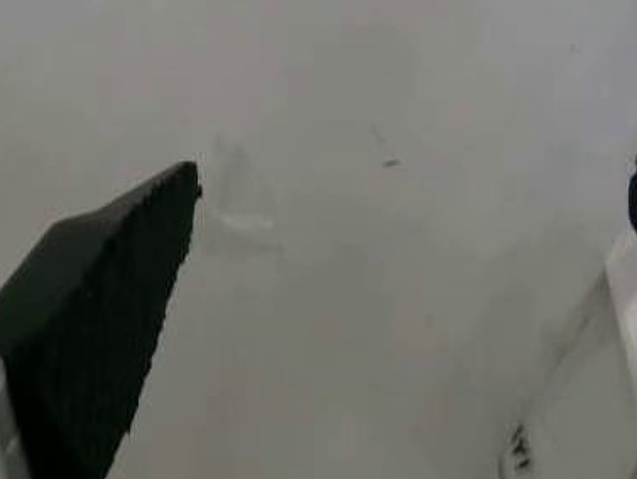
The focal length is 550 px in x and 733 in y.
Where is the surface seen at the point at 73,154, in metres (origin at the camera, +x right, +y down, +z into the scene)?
(-0.186, -0.049, 0.433)

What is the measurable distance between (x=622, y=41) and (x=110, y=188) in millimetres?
407

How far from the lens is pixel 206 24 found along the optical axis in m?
0.41

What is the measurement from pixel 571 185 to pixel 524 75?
3.12 inches

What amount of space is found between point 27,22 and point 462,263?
35.8 cm

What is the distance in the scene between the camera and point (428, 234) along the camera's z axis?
0.44m

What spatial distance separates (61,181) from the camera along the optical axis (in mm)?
438

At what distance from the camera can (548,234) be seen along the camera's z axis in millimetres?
436

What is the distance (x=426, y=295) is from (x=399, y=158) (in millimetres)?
90

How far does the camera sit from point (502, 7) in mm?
395

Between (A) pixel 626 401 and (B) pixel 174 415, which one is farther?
(B) pixel 174 415

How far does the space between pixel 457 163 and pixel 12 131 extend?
1.119ft

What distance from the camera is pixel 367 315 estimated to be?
0.46 m

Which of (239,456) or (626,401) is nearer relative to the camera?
(626,401)

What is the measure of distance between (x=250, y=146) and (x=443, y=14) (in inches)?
6.51

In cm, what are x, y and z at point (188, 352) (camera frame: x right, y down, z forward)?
(-10.6, 6.9, 47.0)

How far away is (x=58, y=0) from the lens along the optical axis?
0.41 metres

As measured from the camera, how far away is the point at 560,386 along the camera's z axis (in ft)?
1.45

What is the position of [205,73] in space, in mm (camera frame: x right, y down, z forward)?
(-84, -94, 415)

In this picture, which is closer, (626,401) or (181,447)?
(626,401)

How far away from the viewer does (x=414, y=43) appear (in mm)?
404
